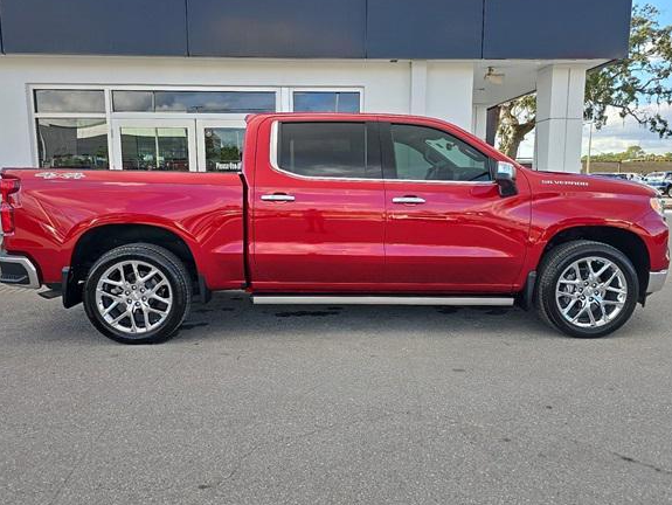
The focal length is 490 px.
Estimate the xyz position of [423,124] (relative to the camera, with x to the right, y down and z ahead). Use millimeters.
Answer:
(814, -1190, 4515)

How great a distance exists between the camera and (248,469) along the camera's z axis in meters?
2.55

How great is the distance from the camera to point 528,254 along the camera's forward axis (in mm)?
4394

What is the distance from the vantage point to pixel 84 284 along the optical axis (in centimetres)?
426

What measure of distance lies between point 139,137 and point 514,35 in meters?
7.03

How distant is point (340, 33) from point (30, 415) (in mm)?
7426

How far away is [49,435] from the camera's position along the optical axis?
113 inches

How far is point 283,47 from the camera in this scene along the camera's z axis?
837 cm

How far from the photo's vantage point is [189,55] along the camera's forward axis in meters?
8.32

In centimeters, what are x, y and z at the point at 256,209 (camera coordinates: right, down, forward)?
(-70, -37, 426)

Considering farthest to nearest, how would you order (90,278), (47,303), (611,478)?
(47,303) > (90,278) > (611,478)

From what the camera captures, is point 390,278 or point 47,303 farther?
point 47,303

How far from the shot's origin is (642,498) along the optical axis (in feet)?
7.70

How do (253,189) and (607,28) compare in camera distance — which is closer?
(253,189)

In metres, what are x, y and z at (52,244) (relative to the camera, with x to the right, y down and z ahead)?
(-2.46, -0.07, 4.21)

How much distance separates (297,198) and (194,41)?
549 cm

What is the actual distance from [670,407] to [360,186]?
9.09ft

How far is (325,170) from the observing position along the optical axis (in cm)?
440

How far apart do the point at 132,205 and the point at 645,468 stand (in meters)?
4.05

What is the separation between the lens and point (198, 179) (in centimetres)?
429

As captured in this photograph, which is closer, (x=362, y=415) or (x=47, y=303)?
(x=362, y=415)

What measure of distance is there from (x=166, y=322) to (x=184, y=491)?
2.17 m

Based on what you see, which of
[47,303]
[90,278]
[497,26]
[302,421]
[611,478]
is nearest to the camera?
[611,478]
